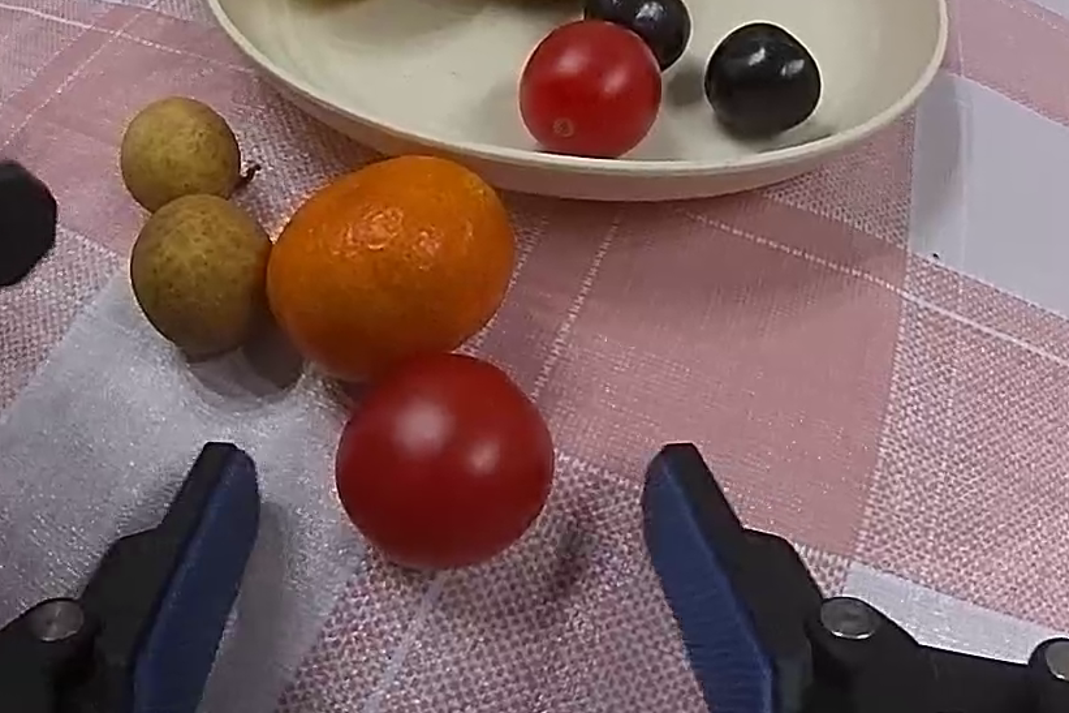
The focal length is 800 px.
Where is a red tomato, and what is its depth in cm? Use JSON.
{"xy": [444, 451], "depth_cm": 10.4}
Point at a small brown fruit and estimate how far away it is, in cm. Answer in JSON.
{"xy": [198, 263], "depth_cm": 12.8}
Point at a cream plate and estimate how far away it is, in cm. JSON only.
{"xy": [414, 63], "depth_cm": 18.8}
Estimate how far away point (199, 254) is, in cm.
12.8
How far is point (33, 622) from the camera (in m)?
0.069
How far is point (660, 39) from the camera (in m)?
0.167
